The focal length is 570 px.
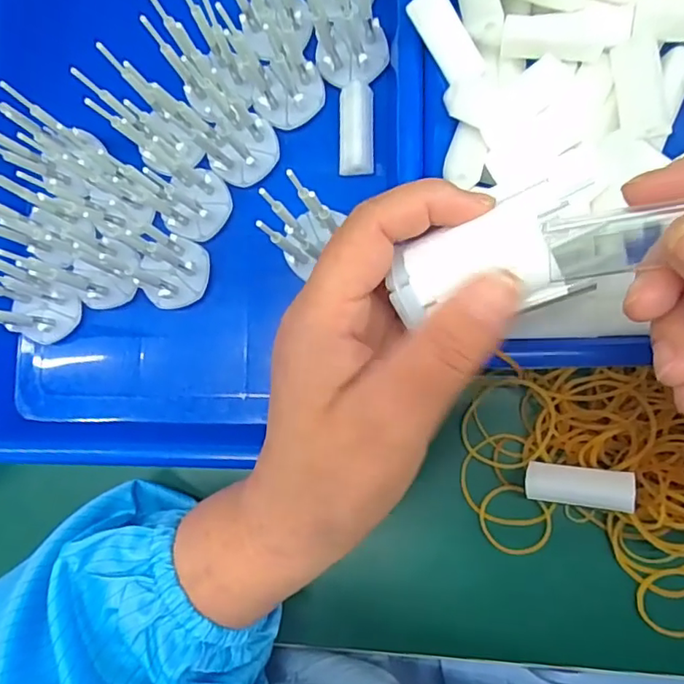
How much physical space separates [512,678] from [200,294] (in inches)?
9.66

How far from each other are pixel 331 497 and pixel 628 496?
147 mm

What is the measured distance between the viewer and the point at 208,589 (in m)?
0.214

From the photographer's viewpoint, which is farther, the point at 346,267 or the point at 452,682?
the point at 452,682

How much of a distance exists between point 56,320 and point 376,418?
221mm

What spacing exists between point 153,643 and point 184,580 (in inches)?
1.01

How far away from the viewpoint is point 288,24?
30.0 centimetres

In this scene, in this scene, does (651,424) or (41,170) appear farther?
(41,170)

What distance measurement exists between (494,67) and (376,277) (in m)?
0.163

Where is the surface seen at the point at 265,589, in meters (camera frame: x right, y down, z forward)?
(-0.028, 0.092, 0.212)

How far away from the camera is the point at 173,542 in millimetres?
230

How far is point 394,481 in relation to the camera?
17.8cm

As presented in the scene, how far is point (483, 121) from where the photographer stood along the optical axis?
0.268 metres

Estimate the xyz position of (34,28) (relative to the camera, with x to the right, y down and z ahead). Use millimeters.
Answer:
(-184, -187, 340)

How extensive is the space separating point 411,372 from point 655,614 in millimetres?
192

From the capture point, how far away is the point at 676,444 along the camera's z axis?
24.7 centimetres

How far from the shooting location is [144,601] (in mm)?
217

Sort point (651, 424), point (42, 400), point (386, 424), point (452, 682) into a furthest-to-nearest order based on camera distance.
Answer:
1. point (42, 400)
2. point (452, 682)
3. point (651, 424)
4. point (386, 424)

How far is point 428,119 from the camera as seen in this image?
0.905ft

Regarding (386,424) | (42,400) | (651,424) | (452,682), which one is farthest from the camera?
(42,400)

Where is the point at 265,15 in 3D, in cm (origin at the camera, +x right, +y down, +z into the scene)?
(-4.0, -17.1, 29.7)

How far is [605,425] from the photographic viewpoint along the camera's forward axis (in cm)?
25.5

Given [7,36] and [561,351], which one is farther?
[7,36]
